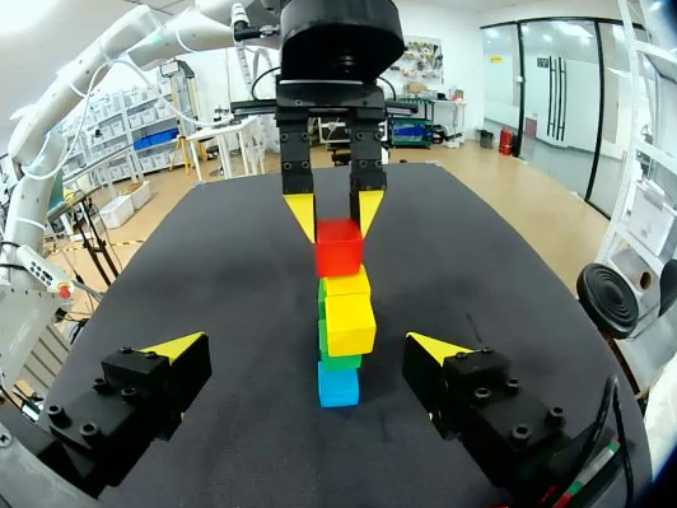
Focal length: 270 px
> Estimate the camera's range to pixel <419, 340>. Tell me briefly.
0.096 m from the camera.
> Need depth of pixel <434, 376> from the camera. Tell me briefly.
I'd say 0.077 m.
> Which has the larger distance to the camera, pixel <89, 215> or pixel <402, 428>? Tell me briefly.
Pixel <89, 215> is deeper.
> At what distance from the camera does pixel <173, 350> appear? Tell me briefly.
Looks like 0.079 m.
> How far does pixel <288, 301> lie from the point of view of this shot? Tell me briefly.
0.301 m, roughly.
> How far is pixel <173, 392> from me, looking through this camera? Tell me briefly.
The depth is 0.069 m.
